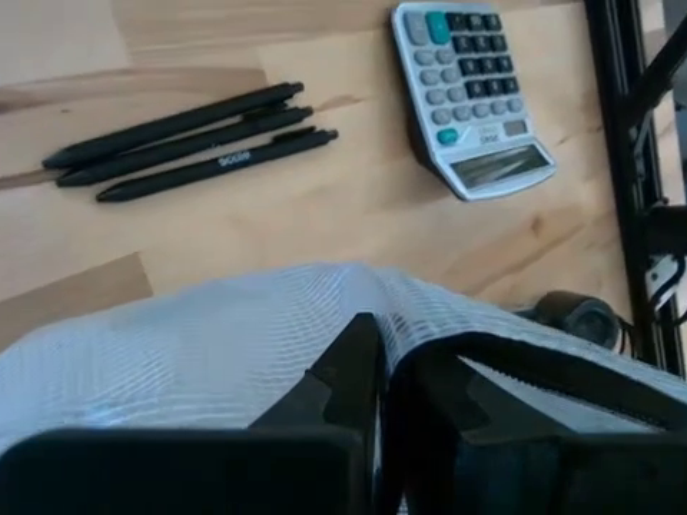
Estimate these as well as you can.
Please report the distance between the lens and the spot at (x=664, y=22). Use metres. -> Roughly 0.557 m.
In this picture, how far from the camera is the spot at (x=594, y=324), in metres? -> Roughly 0.384 m.
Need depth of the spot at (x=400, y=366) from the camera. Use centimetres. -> 8.2 cm, roughly.
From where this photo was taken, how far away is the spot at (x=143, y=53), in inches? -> The camera is 9.1 in from the spot at (x=143, y=53).
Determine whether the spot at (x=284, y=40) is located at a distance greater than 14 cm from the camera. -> Yes.
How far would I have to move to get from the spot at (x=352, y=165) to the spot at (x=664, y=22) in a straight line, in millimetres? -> It comes to 507 mm.
